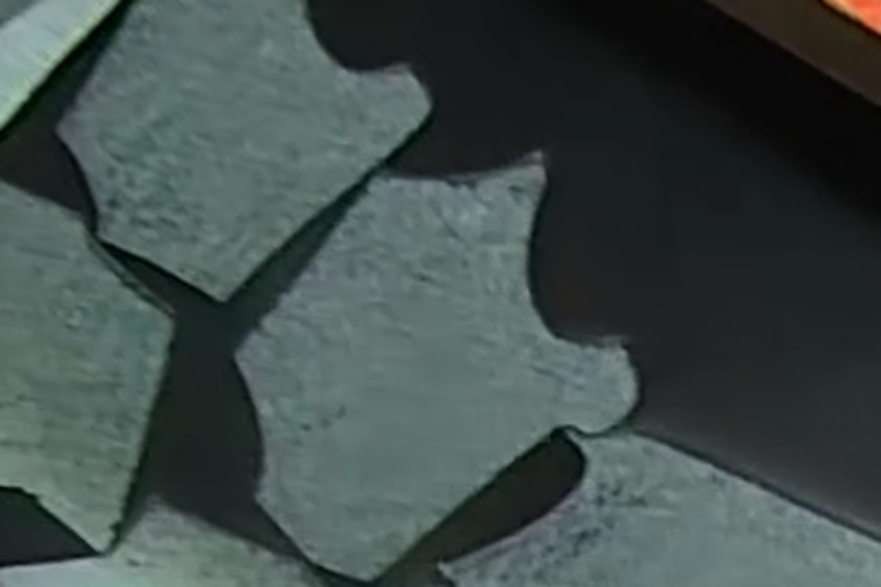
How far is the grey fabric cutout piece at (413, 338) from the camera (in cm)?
41.6
